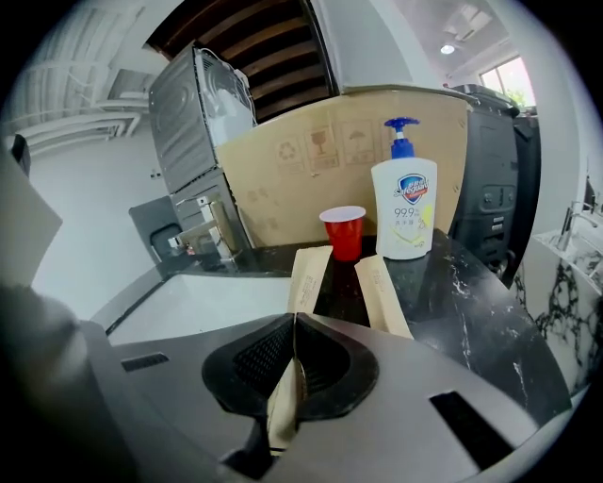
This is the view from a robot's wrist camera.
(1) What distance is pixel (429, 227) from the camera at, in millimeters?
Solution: 159 millimeters
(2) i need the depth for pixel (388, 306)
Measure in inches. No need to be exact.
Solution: 4 inches
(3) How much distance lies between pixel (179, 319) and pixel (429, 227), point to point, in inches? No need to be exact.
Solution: 17 inches
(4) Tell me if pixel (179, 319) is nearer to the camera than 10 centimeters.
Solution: Nope
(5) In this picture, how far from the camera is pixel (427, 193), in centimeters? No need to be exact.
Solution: 14 centimeters
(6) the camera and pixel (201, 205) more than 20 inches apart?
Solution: Nope
